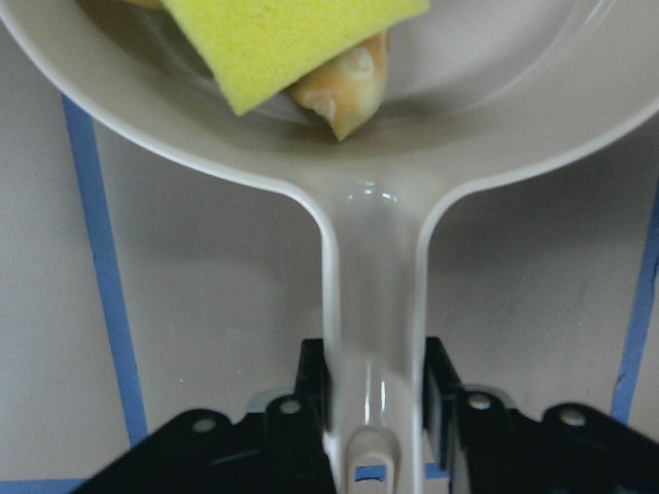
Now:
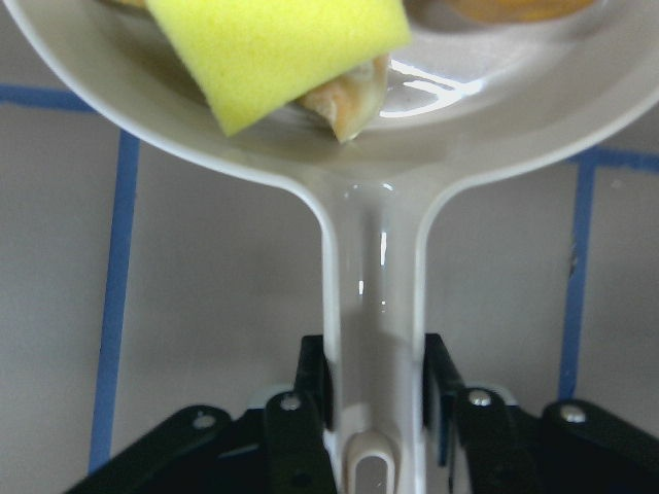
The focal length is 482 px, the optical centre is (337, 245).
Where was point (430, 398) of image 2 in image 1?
on the gripper
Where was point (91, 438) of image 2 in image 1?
[111, 352]
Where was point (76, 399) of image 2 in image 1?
[84, 315]
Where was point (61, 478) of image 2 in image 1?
[91, 390]
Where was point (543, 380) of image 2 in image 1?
[620, 247]
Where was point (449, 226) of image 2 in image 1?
[513, 64]
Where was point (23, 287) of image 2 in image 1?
out of view
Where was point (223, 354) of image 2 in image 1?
[239, 253]
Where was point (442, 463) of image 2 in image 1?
on the gripper
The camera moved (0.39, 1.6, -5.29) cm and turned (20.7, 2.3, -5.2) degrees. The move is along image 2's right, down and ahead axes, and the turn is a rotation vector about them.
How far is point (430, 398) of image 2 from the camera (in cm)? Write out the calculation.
Same point in image 1: it moves with the camera, so can't triangulate
Depth by eye ~ 13.7 cm
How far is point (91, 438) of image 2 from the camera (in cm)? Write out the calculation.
Same point in image 1: (111, 352)
Lens distortion: small
Corrected for the turn = (111, 352) rotated by (-20.7, -2.3, 5.2) degrees = (29, 538)
Disparity in y = 538 - 438 = 100 px
Pixels from centre = 538 - 245 = 293 px
Depth = (focal length * move down - pixels from centre * move ahead) / disparity = (482 * 1.6 - 293 * (-5.29)) / 100 = (771.2 - (-1549.97)) / 100 = 2321.17 / 100 = 23.2 cm
